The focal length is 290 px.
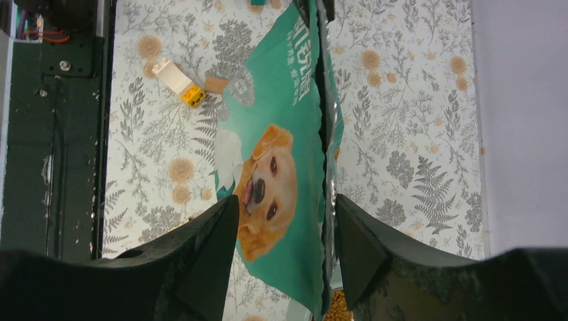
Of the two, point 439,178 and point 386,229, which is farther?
point 439,178

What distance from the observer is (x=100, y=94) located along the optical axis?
466 millimetres

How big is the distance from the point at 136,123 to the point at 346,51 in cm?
40.1

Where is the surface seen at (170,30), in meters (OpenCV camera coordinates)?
(-0.200, -0.230, 0.496)

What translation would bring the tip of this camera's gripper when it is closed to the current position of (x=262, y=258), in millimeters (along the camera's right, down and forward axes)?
(-17, 52, 65)

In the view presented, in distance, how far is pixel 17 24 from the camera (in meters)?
0.450

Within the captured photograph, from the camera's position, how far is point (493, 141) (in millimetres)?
598

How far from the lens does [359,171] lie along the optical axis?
1.781ft

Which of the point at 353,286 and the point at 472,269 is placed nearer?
the point at 472,269

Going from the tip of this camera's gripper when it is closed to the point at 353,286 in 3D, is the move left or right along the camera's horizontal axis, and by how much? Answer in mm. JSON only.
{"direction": "right", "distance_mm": 25}

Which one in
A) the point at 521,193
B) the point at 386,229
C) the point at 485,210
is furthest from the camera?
the point at 485,210

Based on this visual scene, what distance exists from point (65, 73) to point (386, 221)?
23.54 inches

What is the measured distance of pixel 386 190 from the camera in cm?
55.1

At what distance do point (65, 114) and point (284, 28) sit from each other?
411mm

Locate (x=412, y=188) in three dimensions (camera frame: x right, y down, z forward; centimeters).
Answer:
(24.6, 4.9, 56.2)

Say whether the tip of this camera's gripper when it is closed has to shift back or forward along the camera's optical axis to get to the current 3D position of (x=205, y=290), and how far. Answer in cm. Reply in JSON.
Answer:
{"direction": "back", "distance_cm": 5.9}

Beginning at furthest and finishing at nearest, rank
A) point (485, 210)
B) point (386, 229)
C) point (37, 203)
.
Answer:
point (485, 210), point (37, 203), point (386, 229)

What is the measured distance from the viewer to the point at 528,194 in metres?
0.527

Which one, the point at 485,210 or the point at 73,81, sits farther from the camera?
the point at 485,210

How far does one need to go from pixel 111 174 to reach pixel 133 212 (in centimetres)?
7.1

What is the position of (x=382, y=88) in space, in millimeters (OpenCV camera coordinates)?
(189, -148, 568)

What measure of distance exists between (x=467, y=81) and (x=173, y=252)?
70.5 centimetres

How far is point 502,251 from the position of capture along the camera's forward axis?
1.892 ft

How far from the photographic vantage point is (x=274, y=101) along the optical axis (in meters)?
0.241

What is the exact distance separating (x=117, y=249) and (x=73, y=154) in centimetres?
16.3

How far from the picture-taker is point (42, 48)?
0.445 meters

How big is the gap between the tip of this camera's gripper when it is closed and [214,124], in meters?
0.378
